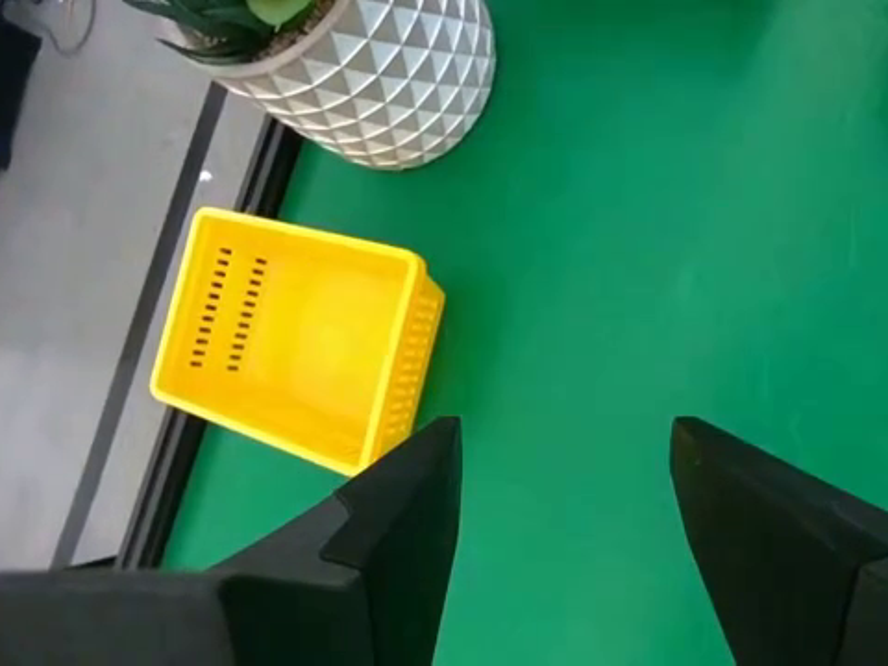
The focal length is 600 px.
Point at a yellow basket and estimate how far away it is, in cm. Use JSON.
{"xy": [304, 317], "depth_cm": 37.8}
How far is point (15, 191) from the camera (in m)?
1.924
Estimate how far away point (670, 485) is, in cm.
30.1
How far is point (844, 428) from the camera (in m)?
0.276
